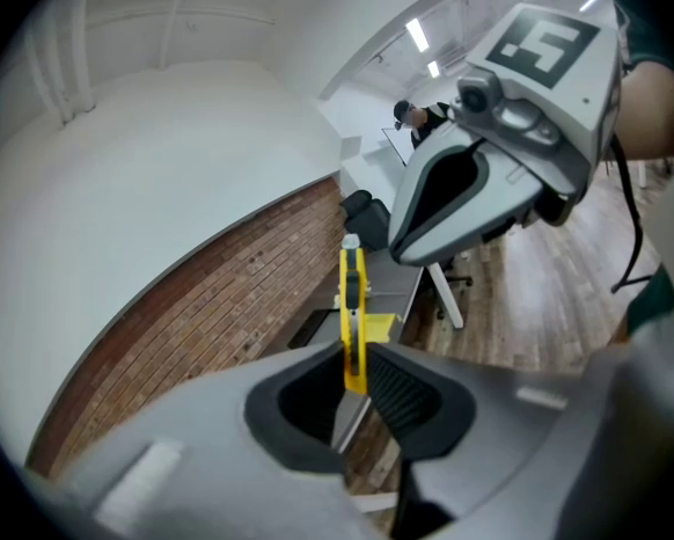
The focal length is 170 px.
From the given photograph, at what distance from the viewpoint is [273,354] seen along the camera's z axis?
2.890 ft

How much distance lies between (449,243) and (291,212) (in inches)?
52.69

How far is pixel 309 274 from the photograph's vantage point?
4.291ft

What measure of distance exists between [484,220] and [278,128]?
5.293ft

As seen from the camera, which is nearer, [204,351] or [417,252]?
[417,252]

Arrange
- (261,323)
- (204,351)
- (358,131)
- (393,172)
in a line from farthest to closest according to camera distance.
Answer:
(393,172) > (358,131) > (261,323) > (204,351)

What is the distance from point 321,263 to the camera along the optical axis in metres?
1.388

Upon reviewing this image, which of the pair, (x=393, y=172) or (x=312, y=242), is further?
(x=393, y=172)

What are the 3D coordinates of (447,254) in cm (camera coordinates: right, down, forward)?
(7.0, -0.9, 9.9)

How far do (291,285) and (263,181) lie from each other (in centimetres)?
72.5

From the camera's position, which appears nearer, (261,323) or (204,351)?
(204,351)

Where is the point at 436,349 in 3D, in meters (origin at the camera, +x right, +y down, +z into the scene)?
(0.683, 0.566, 1.075)

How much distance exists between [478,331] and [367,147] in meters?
2.302

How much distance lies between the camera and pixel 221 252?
3.126ft

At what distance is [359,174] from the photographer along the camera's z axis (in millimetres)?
1600

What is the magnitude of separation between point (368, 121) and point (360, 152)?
935 millimetres

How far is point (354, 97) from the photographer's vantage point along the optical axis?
2030 millimetres

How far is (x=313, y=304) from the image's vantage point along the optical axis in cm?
110.4

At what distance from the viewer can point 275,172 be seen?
1077 mm

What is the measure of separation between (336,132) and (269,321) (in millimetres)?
1613

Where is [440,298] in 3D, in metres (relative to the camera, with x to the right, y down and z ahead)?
(0.876, 0.252, 1.349)

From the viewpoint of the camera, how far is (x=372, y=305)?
2.292ft

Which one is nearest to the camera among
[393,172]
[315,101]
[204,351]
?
[204,351]
